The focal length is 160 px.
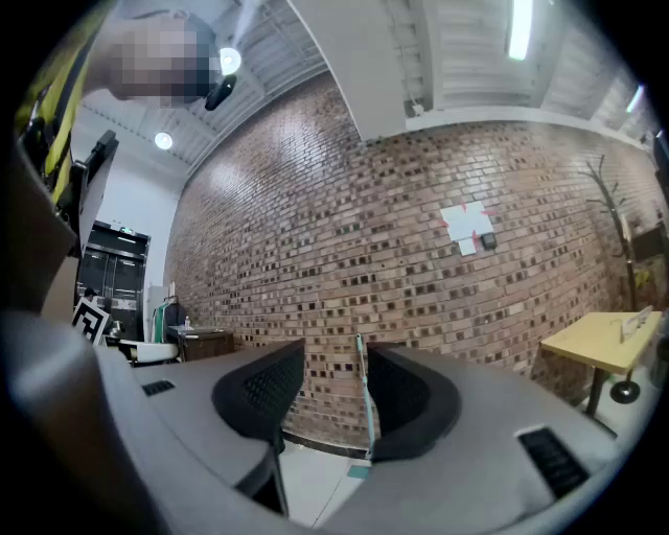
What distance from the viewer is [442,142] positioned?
2.897ft

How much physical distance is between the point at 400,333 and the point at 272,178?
6.163 feet

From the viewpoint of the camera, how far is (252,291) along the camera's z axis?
4.546ft

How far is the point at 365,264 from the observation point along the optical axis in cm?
99.5

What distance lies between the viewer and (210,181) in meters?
2.468

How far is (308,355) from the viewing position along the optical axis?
105.1 centimetres

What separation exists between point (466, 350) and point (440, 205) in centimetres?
88.5

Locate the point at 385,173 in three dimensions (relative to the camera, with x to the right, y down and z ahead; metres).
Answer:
(0.368, -0.674, 1.032)

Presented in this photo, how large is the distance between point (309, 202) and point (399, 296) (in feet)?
3.282

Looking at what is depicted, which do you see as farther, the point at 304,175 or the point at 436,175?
the point at 304,175

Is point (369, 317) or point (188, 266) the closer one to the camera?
point (369, 317)

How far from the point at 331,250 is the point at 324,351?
2.331ft

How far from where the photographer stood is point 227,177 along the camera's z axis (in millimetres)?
2112

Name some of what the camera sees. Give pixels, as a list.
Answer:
- distant mop (369, 415)

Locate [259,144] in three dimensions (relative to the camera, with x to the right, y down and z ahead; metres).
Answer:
(-1.116, -1.805, 1.879)

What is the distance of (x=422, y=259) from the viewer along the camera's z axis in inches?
33.87

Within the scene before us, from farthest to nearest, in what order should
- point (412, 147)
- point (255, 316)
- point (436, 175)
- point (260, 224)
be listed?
1. point (260, 224)
2. point (255, 316)
3. point (412, 147)
4. point (436, 175)

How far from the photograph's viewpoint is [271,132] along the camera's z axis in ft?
6.012
